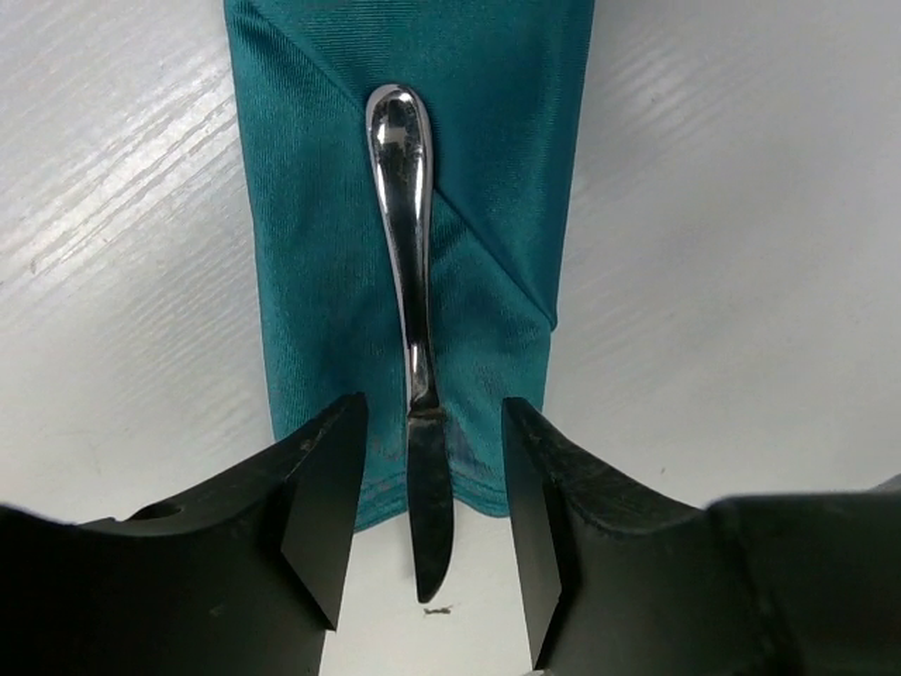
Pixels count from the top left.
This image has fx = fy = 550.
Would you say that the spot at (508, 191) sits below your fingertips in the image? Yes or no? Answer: no
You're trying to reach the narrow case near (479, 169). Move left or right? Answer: right
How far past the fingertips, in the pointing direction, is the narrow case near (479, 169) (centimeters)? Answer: about 5.3 centimeters
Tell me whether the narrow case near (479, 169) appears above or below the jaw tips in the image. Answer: above
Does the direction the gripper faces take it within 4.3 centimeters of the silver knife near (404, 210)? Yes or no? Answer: yes
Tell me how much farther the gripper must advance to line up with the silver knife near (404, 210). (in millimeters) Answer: about 46 millimeters
